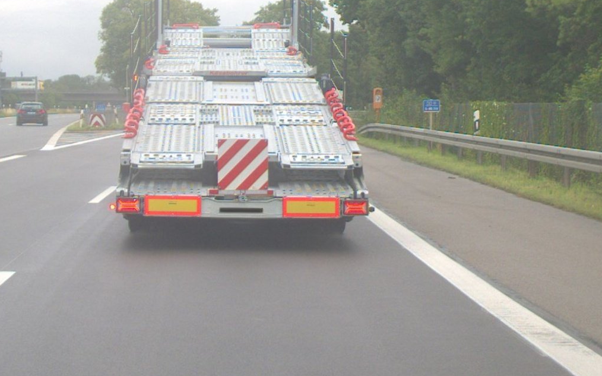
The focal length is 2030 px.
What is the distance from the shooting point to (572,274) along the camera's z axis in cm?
1779

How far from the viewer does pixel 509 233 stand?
2294 centimetres

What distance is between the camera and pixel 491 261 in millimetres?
19156

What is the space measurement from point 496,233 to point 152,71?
5.53 meters

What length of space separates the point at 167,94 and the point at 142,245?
4719mm

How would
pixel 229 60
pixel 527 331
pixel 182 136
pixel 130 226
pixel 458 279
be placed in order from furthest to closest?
1. pixel 229 60
2. pixel 182 136
3. pixel 130 226
4. pixel 458 279
5. pixel 527 331

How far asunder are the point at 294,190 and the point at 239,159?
691mm

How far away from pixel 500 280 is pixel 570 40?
50.3 metres

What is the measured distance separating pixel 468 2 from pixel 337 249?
178 ft

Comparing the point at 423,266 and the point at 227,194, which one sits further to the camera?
the point at 227,194

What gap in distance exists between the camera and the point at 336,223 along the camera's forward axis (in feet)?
64.1

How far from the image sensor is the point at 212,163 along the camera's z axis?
64.2ft

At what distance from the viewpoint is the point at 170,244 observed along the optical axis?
19762mm

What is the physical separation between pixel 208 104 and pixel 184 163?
438 cm

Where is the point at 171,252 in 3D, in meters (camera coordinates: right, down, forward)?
(-1.23, 0.60, 19.31)

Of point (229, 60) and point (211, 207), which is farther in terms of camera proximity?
point (229, 60)

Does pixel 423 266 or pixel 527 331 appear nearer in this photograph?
pixel 527 331

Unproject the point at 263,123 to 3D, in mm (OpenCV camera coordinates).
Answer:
(-405, -697, 22305)

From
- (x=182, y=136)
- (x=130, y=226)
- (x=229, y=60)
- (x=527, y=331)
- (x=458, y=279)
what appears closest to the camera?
(x=527, y=331)

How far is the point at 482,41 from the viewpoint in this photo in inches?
3063

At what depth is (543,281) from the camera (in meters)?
17.1

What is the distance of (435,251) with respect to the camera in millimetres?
20080

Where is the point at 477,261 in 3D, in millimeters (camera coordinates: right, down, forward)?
(1643, 674, 19115)
